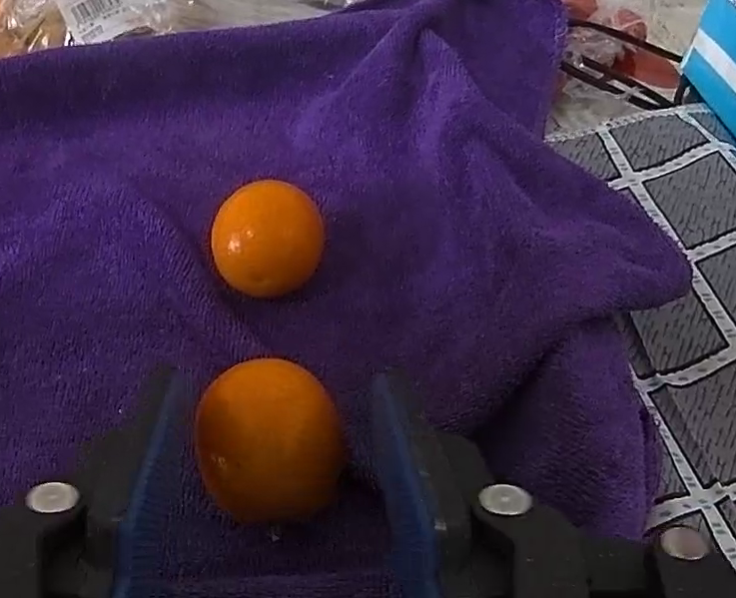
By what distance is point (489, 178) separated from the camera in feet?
0.534

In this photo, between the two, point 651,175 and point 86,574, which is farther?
point 651,175

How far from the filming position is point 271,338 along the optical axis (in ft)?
0.526

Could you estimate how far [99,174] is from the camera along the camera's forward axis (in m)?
0.202

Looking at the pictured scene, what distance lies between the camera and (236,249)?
0.159 m

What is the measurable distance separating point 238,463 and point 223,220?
0.236 ft

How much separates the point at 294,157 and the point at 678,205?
0.457 ft

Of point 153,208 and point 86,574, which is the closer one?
point 86,574

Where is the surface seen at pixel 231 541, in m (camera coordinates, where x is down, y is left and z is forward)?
(0.054, 0.029, 0.127)

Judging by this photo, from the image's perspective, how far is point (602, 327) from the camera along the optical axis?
5.15 inches

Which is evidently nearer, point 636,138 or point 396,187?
point 396,187

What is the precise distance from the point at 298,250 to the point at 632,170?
132 millimetres

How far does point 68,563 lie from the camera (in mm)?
63

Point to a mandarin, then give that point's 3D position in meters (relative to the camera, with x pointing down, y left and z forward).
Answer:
[269, 437], at (0.027, 0.019, 0.117)

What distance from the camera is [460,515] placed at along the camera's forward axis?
75 mm

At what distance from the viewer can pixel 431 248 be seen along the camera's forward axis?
0.175 m

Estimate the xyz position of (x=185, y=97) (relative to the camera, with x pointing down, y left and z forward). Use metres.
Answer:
(-0.079, 0.071, 0.224)
